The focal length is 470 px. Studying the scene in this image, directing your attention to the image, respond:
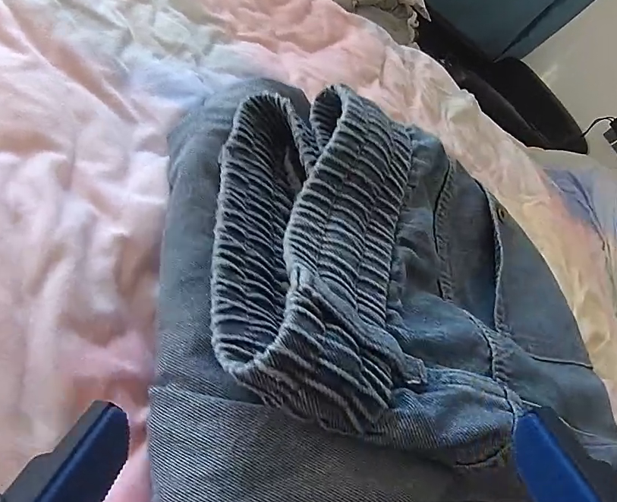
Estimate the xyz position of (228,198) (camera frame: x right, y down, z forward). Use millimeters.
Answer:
(-33, -22, 189)

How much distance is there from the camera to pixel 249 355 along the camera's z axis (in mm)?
140

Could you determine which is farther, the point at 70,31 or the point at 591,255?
the point at 591,255

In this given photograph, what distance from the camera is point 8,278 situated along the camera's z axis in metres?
0.146

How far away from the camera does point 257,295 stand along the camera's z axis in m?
0.165

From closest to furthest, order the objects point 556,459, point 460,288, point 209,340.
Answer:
point 556,459, point 209,340, point 460,288

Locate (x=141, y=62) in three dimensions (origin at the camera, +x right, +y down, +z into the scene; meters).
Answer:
(-0.115, -0.130, 0.287)

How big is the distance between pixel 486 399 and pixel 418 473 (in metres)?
0.039

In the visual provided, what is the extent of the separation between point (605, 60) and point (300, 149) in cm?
185.9

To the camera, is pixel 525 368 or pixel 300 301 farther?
pixel 525 368

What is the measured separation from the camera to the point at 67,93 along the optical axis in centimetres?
22.3

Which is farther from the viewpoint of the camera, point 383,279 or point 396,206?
point 396,206

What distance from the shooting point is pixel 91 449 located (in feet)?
0.281

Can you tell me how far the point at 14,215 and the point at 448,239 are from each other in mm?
221

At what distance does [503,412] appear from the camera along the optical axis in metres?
0.163

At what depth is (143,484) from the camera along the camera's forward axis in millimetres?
140

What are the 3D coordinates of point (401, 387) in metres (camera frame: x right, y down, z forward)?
(0.032, 0.046, 0.151)

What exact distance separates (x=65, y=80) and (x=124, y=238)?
11.4cm

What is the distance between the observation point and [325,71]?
0.456 m

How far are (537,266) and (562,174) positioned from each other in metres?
0.855

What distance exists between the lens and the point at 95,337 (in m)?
0.161

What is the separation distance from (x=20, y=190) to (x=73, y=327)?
0.067 metres

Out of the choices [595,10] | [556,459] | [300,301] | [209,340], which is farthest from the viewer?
[595,10]
